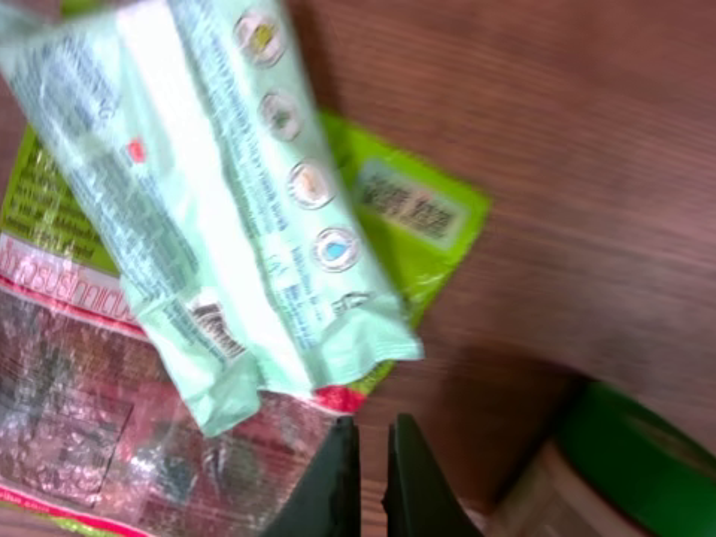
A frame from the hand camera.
From this vantage point, how far off is pixel (384, 467)?
A. 136 mm B. 201 mm

B

From the camera, how far is the pale green pack near (197, 194)?
A. 136 mm B. 236 mm C. 407 mm

A

What depth does the camera see the bag near (94, 403) at?
A. 161 mm B. 325 mm

A

how far between the pale green pack near (197, 194) and the bag near (94, 403)
A. 56 mm B. 81 mm C. 39 mm D. 27 mm

B

